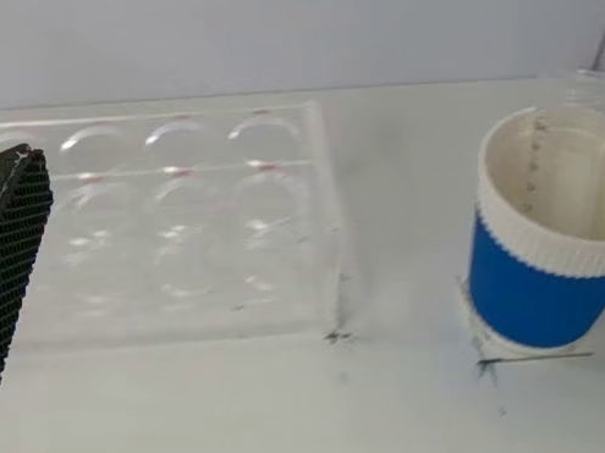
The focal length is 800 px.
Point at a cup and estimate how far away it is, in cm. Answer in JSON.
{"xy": [545, 275], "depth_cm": 30.5}
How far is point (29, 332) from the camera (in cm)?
36.0
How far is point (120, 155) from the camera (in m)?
0.371
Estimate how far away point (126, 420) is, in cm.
33.2
